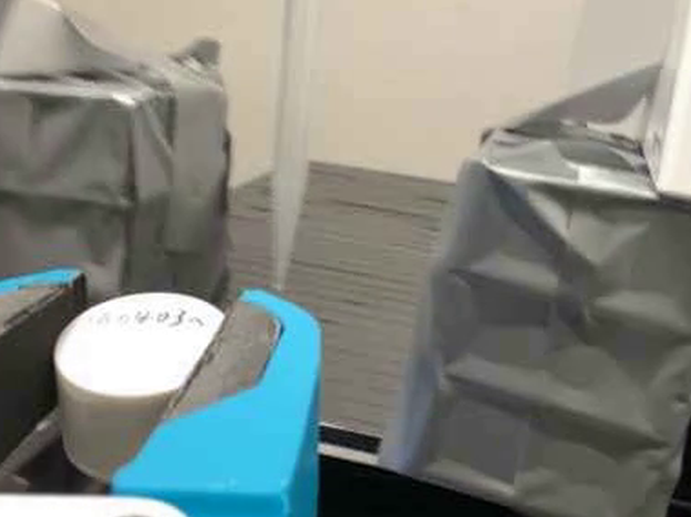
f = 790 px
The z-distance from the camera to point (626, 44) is 428 mm.
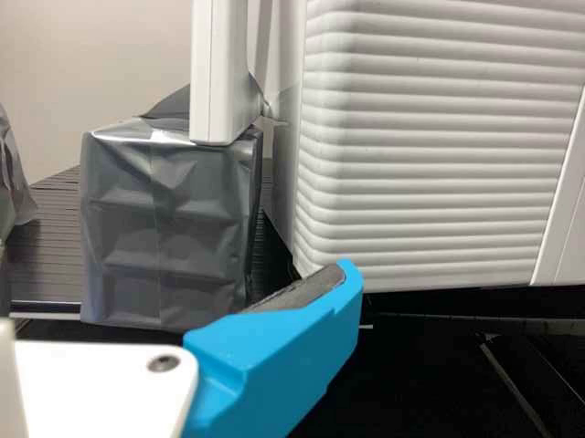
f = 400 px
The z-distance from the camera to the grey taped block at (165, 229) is 211 mm.
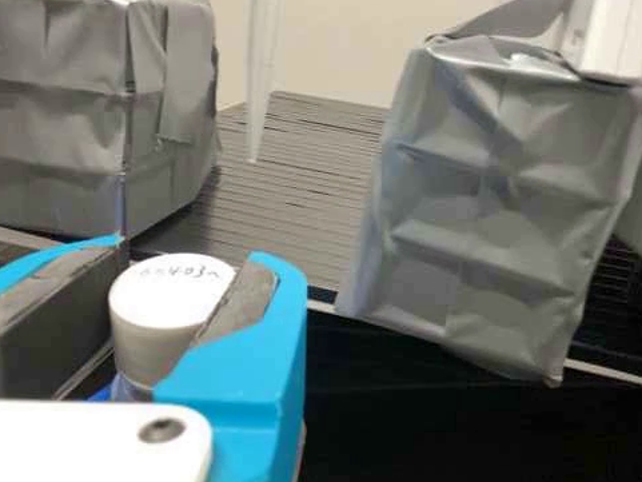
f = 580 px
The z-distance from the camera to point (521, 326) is 223 mm.
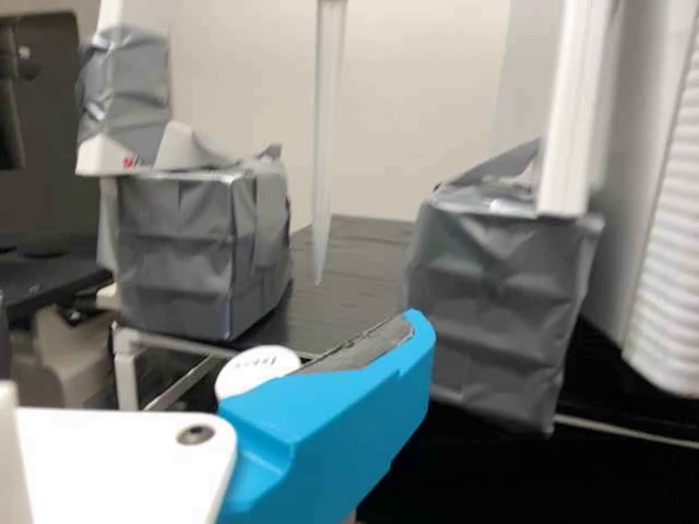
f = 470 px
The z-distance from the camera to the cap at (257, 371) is 222 mm.
